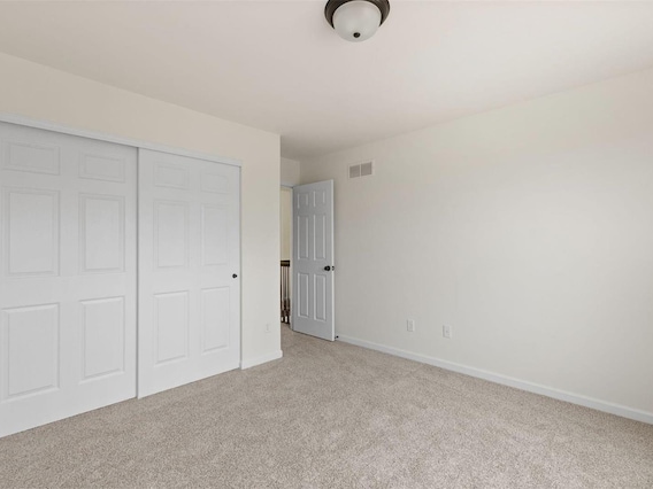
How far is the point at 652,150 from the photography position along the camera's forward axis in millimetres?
2401

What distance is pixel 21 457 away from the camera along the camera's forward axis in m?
2.06

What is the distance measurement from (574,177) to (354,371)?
2.53 meters

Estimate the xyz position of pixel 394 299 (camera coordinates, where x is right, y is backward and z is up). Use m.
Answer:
(0.77, -3.95, -0.62)

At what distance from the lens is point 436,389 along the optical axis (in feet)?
9.85

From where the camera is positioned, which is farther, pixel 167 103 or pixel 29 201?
pixel 167 103

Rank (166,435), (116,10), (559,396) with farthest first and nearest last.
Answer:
(559,396) > (166,435) > (116,10)

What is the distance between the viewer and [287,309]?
19.8 feet

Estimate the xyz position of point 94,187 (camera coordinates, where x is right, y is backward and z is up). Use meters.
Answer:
(-1.75, -2.67, 0.43)

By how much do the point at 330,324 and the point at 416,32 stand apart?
3.39 metres

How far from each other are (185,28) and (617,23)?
7.88ft

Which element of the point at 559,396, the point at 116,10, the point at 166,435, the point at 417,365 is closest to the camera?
the point at 116,10

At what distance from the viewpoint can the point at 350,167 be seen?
438cm

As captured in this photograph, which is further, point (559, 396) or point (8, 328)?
point (559, 396)

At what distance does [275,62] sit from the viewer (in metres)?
2.35

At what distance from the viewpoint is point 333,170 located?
180 inches

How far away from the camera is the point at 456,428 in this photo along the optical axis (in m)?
2.36

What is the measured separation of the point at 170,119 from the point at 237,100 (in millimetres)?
620

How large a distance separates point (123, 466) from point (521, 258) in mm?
3205

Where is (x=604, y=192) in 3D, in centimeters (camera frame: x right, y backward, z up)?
(206, -259, 39)

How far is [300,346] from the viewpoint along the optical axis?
429cm

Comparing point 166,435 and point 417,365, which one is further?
point 417,365

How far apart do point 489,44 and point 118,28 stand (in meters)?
2.16
